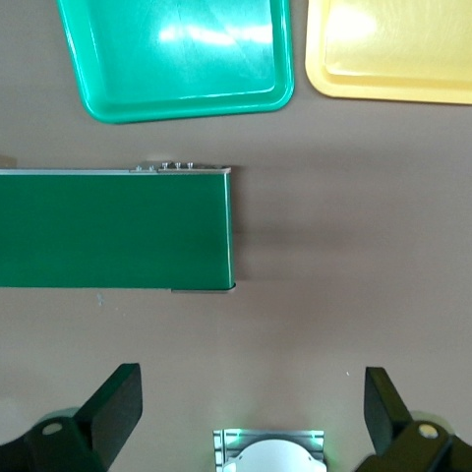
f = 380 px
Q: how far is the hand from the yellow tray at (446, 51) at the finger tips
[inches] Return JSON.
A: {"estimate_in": 18}
